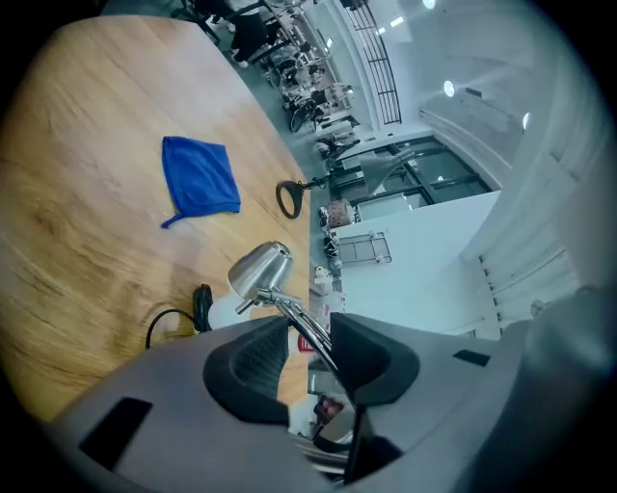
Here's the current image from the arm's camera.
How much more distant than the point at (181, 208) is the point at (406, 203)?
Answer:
Roughly 2.8 m farther from the camera.
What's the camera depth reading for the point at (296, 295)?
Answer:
Close to 0.5 m.
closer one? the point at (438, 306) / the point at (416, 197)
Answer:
The point at (438, 306) is closer to the camera.
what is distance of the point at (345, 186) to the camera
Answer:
It's roughly 4.0 m from the lens.
